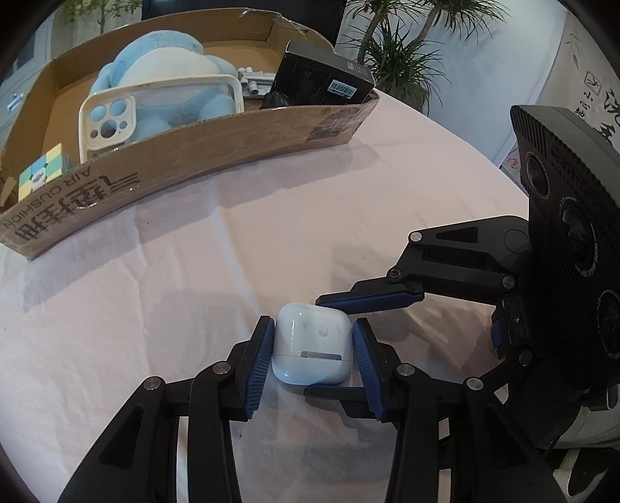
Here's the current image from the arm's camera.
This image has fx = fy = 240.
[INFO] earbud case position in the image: x=312, y=354
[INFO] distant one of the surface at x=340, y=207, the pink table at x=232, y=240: surface at x=340, y=207
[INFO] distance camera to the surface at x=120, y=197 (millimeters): 136
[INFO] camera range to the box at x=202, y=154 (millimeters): 155
